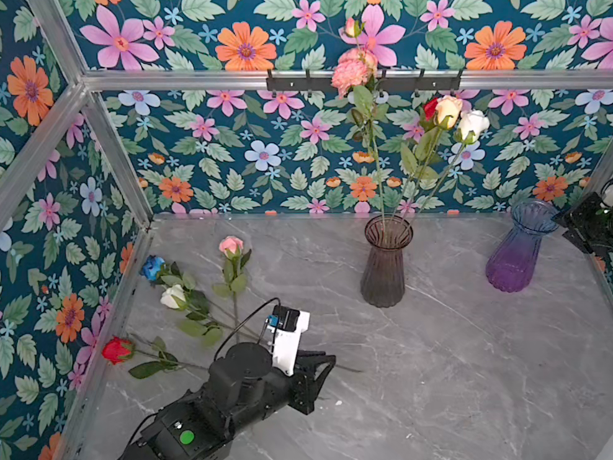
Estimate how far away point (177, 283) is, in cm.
104.5
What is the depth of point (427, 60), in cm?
93.3
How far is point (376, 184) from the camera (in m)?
1.190
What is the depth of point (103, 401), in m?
0.912
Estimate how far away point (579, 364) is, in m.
0.950
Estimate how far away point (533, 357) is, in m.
0.962
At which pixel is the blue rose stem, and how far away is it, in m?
(154, 269), 1.059 m
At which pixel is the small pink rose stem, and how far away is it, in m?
(234, 284), 1.066 m
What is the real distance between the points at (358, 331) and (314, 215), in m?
0.384
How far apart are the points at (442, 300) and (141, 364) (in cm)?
67.4
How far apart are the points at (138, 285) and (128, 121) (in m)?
0.383
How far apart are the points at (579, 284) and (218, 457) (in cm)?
91.9
